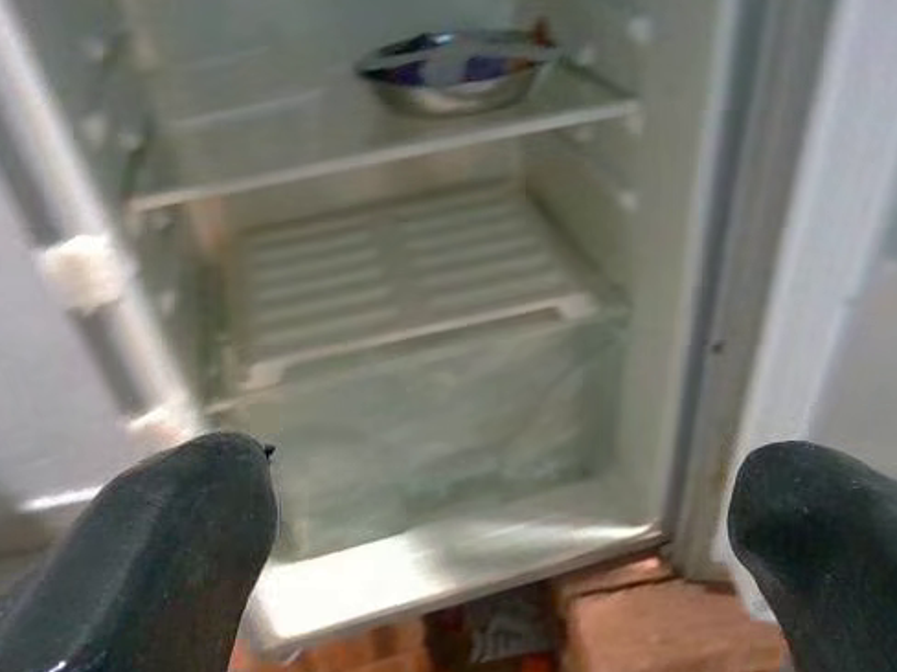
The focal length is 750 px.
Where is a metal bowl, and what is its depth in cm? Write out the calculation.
Pixel: (456, 70)
Opposite edges: (369, 81), (555, 62)
Size in the image = √((555 - 369)² + (81 - 62)²) = 187 px
Real size ≈ 13.8 cm
Distance from the camera = focal length × real size / size in the image = 750 × 13.8 / 187 = 55.3 cm
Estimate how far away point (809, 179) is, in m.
0.43
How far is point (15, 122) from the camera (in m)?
0.37
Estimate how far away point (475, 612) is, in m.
0.95
